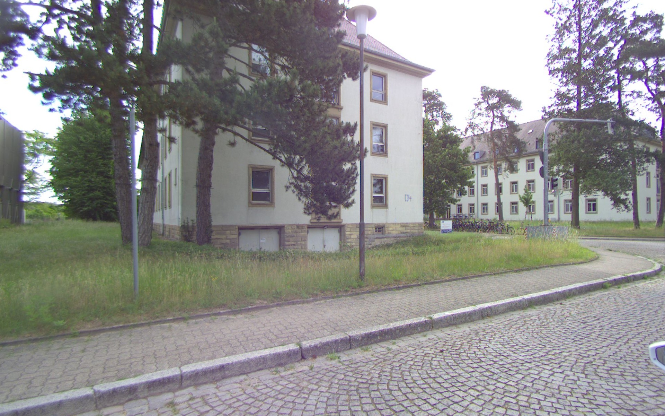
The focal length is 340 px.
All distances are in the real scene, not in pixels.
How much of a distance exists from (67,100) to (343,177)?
9413 mm

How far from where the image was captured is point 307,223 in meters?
21.1

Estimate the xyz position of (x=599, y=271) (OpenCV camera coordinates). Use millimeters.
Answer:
(6653, 1466, 8585)

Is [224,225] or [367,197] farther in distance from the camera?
[367,197]

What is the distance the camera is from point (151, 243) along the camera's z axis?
448 inches

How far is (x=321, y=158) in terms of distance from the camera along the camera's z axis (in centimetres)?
1036

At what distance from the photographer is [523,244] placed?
11512mm

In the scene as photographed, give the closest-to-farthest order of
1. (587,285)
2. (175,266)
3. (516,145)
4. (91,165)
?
(175,266) → (587,285) → (91,165) → (516,145)

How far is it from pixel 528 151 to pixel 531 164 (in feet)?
7.49

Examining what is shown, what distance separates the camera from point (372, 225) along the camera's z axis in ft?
76.4

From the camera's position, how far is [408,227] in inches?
980

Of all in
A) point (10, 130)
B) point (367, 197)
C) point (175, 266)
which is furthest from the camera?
point (10, 130)

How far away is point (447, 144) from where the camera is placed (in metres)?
37.8

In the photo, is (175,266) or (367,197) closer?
(175,266)

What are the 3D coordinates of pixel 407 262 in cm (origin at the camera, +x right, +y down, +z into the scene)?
(174, 121, 817)

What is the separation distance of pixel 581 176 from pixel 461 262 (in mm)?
24649

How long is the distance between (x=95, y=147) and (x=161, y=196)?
80.1 feet

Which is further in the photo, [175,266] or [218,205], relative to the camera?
[218,205]

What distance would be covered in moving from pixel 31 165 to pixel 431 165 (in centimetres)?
8059

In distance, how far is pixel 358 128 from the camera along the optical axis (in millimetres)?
6959

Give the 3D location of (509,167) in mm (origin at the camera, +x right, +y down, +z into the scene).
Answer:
(27265, -6432, 53206)

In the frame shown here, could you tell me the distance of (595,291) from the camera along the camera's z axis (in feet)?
23.6

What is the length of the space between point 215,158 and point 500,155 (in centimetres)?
4827
